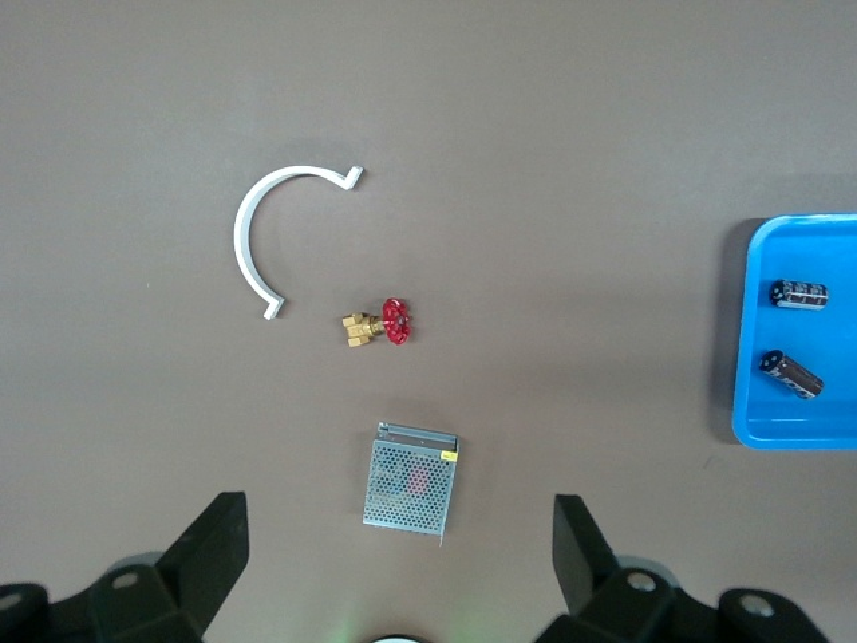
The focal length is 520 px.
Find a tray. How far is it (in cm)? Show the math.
Location: (800, 334)
Edges: (793, 215), (793, 449)
Size in the image = 449 - 215 = 234 px
True size ≈ 26.4 cm
Distance = focal length · true size / size in the image = 520 · 26.4 / 234 = 58.7 cm
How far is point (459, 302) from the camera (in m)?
0.60
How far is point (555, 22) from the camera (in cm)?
54.0
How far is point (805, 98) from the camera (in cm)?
54.4
